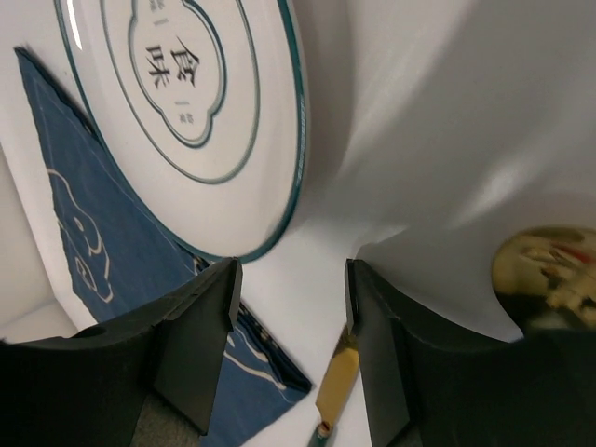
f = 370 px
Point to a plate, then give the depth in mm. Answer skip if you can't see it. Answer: (196, 102), 170 millimeters
